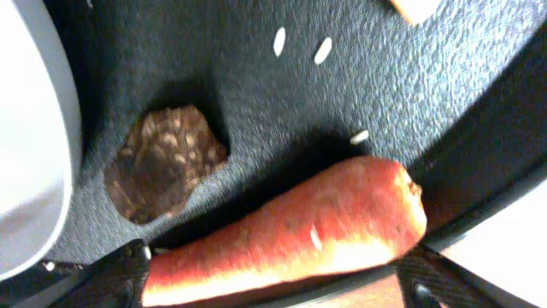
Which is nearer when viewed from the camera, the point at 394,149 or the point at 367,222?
the point at 367,222

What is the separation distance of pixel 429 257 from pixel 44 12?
0.12 metres

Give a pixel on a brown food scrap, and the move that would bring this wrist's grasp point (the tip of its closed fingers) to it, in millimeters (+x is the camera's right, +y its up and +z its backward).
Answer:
(167, 162), offset (-29, 31, 18)

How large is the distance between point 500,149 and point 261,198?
0.08 meters

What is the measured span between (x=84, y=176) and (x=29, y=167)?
20 millimetres

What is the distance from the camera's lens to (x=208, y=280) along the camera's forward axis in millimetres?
100

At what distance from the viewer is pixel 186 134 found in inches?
3.17

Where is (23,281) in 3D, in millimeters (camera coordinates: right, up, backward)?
(-124, -62, -135)

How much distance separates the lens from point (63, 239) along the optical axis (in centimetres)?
12.6

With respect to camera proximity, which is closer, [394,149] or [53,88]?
[53,88]

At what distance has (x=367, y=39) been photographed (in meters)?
0.08

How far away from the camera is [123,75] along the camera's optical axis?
84 mm

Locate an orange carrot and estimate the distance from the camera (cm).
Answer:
(291,231), 8.3 cm

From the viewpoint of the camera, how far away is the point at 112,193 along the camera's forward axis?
82mm

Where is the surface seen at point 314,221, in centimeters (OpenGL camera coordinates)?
(1.1, -1.9, -7.8)

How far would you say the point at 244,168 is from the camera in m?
0.10

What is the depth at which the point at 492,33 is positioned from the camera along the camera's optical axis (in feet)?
0.24

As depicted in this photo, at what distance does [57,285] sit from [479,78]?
0.404 ft
